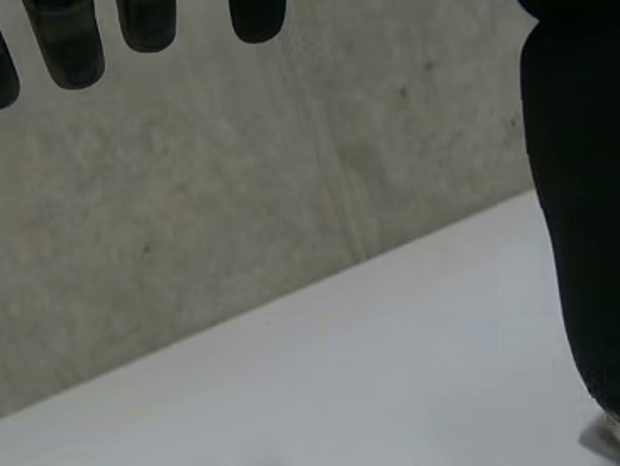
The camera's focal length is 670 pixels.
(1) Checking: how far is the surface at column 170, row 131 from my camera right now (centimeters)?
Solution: It's about 65.6 centimeters away.
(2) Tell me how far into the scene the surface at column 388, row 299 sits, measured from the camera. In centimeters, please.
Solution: It's about 57.2 centimeters away.
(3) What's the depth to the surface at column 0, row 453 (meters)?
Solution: 0.528 meters.
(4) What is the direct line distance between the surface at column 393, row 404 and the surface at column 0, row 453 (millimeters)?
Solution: Roughly 351 millimeters.
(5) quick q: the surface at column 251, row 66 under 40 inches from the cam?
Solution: yes
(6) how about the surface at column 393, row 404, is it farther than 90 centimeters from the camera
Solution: no
